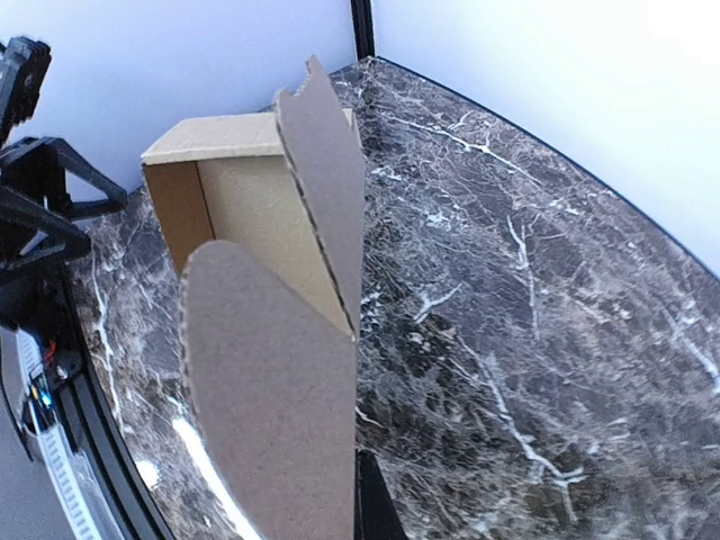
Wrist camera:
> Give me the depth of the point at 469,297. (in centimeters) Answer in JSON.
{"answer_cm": 41.1}
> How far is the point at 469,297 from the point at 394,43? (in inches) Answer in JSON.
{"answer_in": 22.2}
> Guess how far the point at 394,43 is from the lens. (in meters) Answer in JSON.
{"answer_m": 0.686}
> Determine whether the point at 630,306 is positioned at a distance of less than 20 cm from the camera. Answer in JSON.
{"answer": false}
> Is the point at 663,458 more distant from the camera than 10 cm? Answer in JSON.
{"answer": true}
